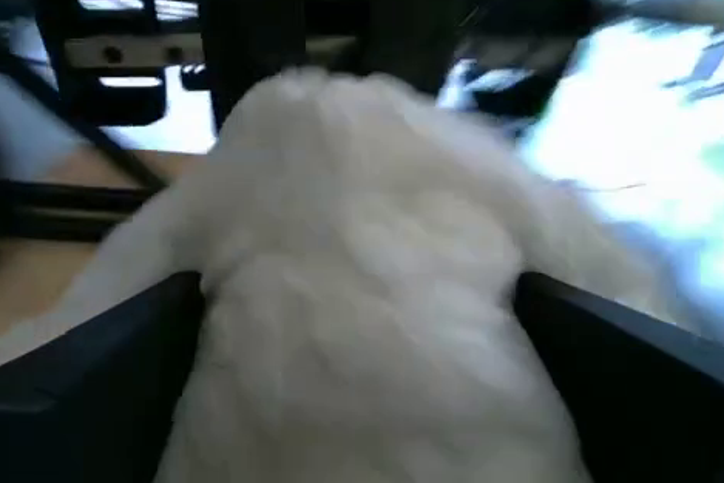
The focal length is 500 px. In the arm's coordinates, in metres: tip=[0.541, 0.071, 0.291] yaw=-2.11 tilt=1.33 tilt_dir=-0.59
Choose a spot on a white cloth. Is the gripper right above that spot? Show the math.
White cloth: at (368, 267)
Going straight down, the gripper lands at: (357, 291)
Offset right in the image ~ -0.004 m
Offset up in the image ~ -0.013 m (measured parallel to the ground, though from here the point appears above the landing spot)
Image right, in the arm's axes = (cos(yaw), sin(yaw)) = (cos(-2.11), sin(-2.11)) = (-0.513, -0.858)
Image up, in the arm's axes = (-sin(yaw), cos(yaw)) = (0.858, -0.513)
Move = offset right * image right + offset up * image up = -0.004 * (-0.513, -0.858) + (-0.013) * (0.858, -0.513) = (-0.009, 0.010) m
Target = tip + move = (0.541, 0.071) + (-0.009, 0.010) = (0.532, 0.081) m
Distance to move = sqrt((-0.009)**2 + 0.010**2) = 0.013 m
Lined up (within 0.02 m)? 0.013 < 0.02, so yes
